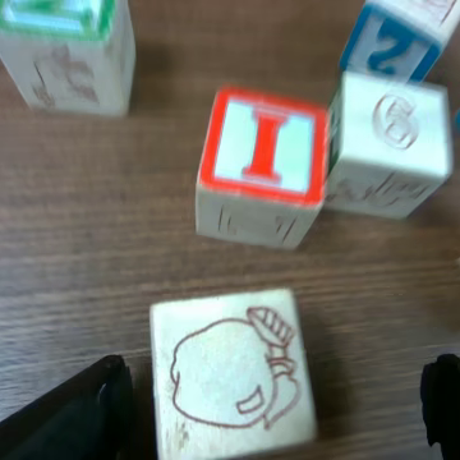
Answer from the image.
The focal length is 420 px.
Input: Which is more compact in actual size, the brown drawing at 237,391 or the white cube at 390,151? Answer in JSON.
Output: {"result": "brown drawing"}
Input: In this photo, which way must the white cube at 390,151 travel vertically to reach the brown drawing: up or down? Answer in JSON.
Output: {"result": "down"}
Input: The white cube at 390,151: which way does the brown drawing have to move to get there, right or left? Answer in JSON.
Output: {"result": "right"}
